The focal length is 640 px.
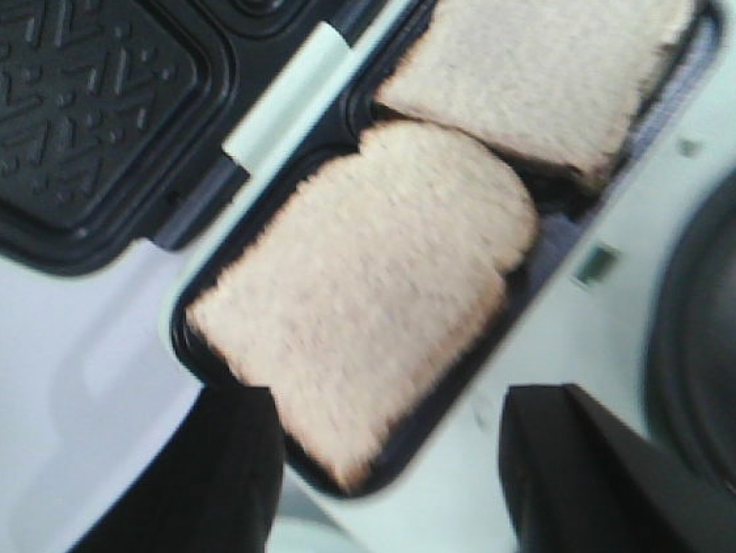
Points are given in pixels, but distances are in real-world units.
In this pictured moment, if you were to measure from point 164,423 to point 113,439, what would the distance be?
32 mm

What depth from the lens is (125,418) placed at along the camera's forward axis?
0.359m

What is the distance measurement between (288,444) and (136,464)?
5.11 inches

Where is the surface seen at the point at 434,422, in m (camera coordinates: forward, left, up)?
(0.241, -0.025, -0.054)

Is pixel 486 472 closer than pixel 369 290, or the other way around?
pixel 486 472

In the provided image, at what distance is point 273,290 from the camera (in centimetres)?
26.9

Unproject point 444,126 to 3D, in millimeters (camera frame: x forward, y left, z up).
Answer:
(266, -32, 62)

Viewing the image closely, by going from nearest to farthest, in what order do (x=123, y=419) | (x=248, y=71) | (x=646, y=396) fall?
(x=646, y=396) < (x=248, y=71) < (x=123, y=419)

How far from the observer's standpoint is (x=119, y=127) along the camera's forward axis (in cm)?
26.7

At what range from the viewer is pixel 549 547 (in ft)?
0.269

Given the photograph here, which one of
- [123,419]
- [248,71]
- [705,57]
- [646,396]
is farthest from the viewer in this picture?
[123,419]

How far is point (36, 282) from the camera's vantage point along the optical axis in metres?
0.415

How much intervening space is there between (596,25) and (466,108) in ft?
0.194

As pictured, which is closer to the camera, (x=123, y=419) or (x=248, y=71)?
(x=248, y=71)

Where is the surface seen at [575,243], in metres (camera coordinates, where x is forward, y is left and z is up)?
(0.243, -0.078, 0.013)

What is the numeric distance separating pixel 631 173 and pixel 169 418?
0.259m

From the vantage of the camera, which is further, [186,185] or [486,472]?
[186,185]

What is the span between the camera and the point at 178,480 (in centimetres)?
8.6

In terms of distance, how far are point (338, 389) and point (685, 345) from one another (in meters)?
0.121

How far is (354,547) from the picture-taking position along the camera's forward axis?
0.899ft

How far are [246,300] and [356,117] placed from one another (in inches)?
3.93

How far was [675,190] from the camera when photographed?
235mm

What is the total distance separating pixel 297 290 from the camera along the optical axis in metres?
0.266
